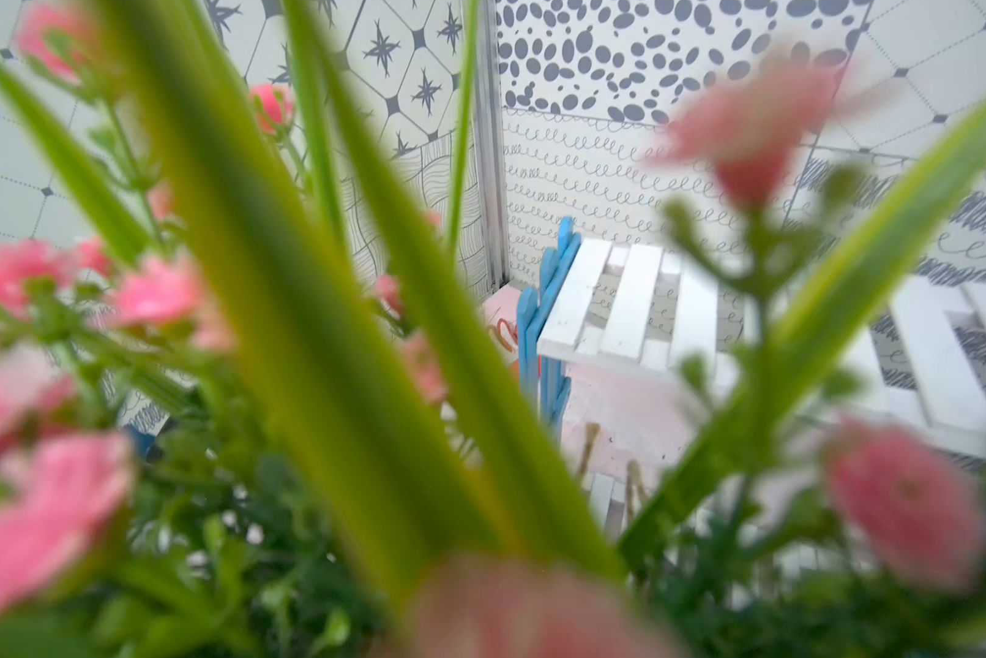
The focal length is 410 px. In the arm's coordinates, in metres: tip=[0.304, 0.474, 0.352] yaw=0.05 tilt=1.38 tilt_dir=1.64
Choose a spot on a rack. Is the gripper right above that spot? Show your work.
Rack: at (629, 306)
Spot straight below the gripper: (475, 656)
Offset right in the picture ~ 0.091 m
Offset up in the picture ~ 0.146 m
Picture right, in the arm's axes = (cos(yaw), sin(yaw)) = (cos(0.05), sin(0.05)) = (0.999, 0.050)
Picture up, in the arm's axes = (-sin(yaw), cos(yaw)) = (-0.050, 0.999)
Move = offset right * picture right + offset up * picture up = 0.091 * (0.999, 0.050) + 0.146 * (-0.050, 0.999) = (0.084, 0.150) m
Target = tip + move = (0.304, 0.474) + (0.084, 0.150) = (0.388, 0.624) m
Distance to move = sqrt(0.084**2 + 0.150**2) = 0.172 m
Lined up (within 0.02 m)? 0.172 >= 0.02, so no
